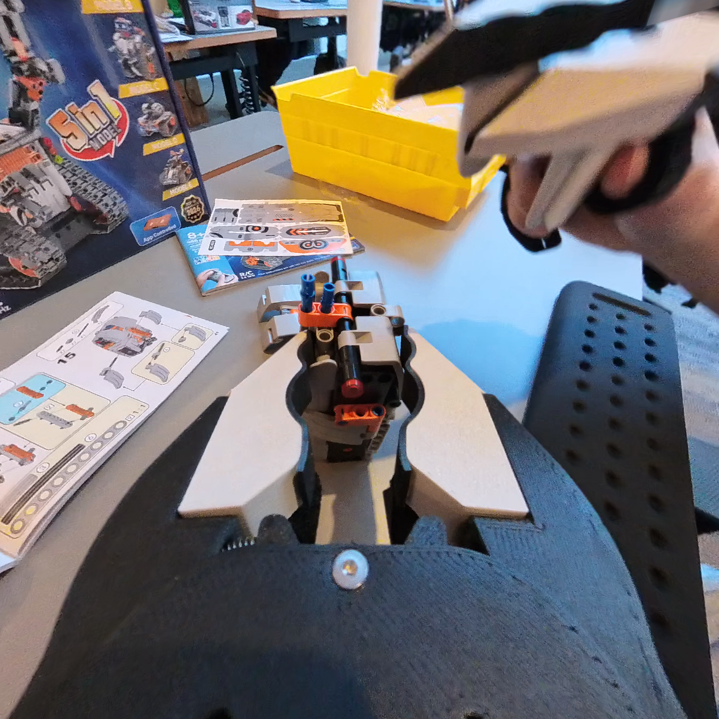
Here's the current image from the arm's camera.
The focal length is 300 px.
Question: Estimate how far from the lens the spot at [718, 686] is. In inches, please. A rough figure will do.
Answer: 6

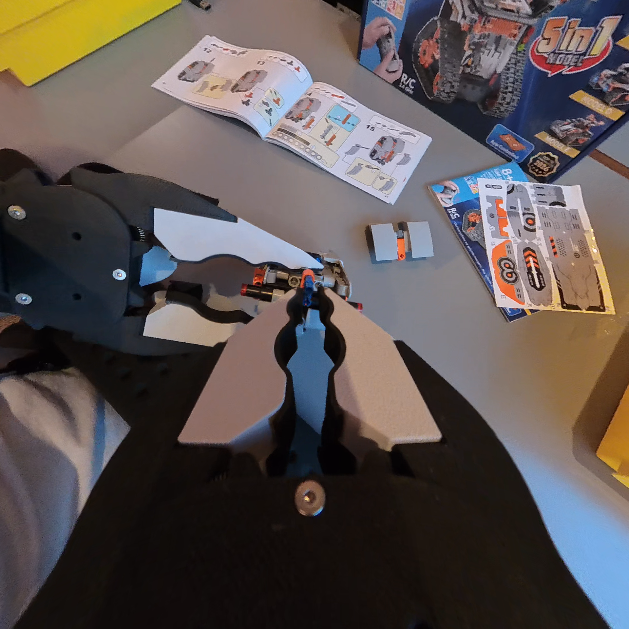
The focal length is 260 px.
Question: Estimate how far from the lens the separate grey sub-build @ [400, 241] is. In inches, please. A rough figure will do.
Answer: 11

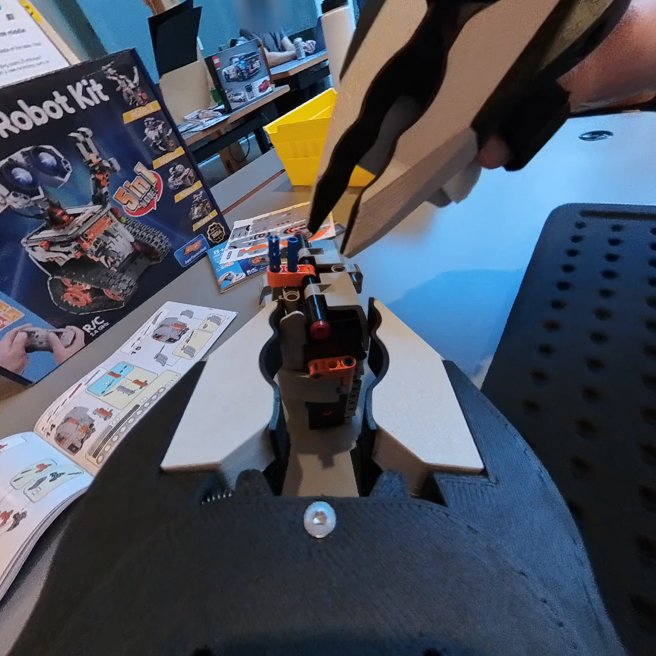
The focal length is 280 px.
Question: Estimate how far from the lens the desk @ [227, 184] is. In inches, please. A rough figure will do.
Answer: 26

